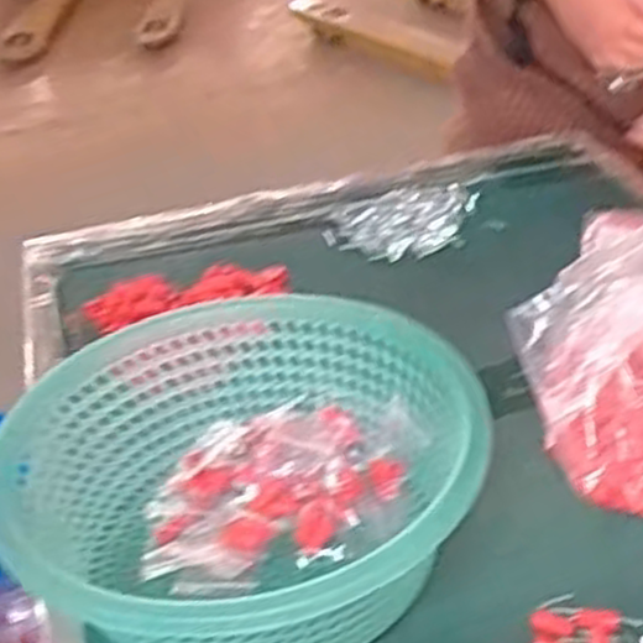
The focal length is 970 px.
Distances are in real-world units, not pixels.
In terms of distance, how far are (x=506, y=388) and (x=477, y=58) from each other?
0.592 m

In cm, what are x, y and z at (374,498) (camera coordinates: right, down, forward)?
(3.4, 11.6, 62.4)

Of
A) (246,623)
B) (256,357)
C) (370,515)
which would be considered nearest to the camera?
(246,623)

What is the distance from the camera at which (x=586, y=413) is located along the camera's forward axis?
63.9 cm

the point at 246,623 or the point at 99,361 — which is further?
the point at 99,361

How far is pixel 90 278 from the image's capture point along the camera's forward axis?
0.958 m

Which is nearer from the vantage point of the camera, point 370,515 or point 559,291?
point 370,515

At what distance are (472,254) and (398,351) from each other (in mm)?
304

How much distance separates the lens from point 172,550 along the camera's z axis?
586mm

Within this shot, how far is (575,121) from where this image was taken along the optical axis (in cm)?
120.8

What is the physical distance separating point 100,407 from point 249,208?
44.0 centimetres

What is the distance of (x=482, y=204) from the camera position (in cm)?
99.7

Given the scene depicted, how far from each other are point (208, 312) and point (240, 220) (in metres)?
0.354

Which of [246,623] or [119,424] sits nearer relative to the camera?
[246,623]

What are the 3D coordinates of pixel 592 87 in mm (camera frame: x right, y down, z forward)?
(322, -276, 1162)

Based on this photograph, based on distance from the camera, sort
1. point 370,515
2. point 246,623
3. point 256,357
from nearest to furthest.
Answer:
point 246,623 → point 370,515 → point 256,357

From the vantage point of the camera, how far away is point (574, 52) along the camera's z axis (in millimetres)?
1143

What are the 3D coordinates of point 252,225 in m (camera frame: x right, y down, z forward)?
(-0.067, -0.094, 1.000)

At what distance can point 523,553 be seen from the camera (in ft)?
1.854

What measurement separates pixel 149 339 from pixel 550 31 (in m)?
0.706

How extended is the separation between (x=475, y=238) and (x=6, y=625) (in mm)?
1081

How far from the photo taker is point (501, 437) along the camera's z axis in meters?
0.661

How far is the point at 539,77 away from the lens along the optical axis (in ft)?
3.860
